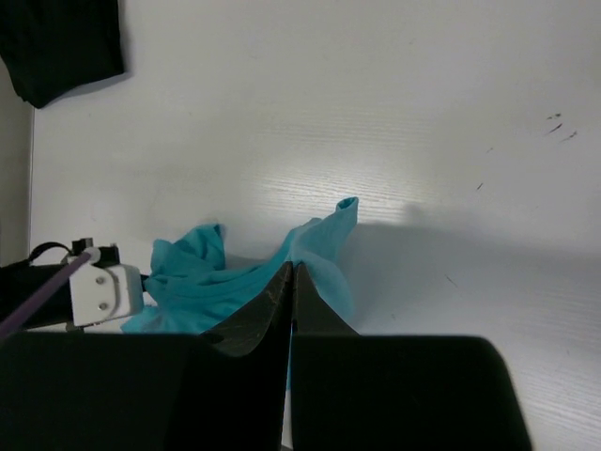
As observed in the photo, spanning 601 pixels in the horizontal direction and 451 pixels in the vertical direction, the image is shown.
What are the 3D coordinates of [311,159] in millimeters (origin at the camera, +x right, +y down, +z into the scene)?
(3, -75, 433)

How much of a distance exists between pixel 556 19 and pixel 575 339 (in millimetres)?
290

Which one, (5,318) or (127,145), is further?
(127,145)

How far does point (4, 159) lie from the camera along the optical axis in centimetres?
67.1

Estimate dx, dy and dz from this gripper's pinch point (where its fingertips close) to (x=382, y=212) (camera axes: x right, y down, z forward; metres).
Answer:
(0.086, -0.030, 0.251)

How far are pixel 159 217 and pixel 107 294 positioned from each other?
27.3cm

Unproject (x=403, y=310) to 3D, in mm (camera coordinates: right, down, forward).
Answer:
(101, 94, 394)

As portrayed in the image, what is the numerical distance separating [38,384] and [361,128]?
1.321 feet

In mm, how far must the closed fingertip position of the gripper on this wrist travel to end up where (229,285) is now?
316

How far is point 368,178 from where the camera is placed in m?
0.405

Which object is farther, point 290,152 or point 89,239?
point 290,152

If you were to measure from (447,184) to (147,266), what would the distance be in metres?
0.435

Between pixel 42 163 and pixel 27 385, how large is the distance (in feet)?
2.562

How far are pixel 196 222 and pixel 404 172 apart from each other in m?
0.288

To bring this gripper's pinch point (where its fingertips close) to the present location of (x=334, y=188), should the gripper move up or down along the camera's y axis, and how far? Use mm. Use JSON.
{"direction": "up", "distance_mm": 58}

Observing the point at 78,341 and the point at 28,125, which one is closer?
the point at 78,341

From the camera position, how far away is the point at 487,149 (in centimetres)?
35.5

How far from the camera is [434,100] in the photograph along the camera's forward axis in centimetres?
37.4

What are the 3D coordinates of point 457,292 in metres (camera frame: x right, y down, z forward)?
(0.150, 0.070, 0.371)

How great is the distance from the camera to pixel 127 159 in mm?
563

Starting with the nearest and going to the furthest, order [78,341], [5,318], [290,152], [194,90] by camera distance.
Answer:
[78,341] → [5,318] → [290,152] → [194,90]

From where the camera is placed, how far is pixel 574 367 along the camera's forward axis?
33.1 centimetres

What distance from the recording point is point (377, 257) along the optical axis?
404 mm

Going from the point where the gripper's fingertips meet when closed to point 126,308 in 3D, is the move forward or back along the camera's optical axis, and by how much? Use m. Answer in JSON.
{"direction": "forward", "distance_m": 0.133}

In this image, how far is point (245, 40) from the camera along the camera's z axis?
46.7cm

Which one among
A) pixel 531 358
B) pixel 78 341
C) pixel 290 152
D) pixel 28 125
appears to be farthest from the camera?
pixel 28 125

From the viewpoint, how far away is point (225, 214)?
1.602 ft
